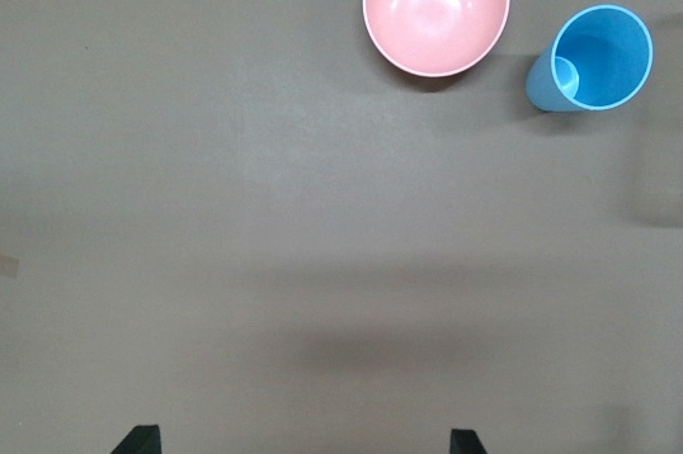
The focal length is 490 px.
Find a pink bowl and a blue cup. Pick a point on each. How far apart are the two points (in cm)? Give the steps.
Pink bowl: pixel (436, 12), depth ≈ 48.8 cm
Blue cup: pixel (598, 60), depth ≈ 46.3 cm
Gap in the image plane ≈ 16.1 cm
Depth gap = 48.8 - 46.3 = 2.5 cm
Straight-line distance = √(gap in the image plane² + depth gap²) = √(16.1² + 2.5²) = 16.3 cm
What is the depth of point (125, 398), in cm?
57.8
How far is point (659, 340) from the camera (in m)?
0.547
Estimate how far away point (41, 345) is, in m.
0.571
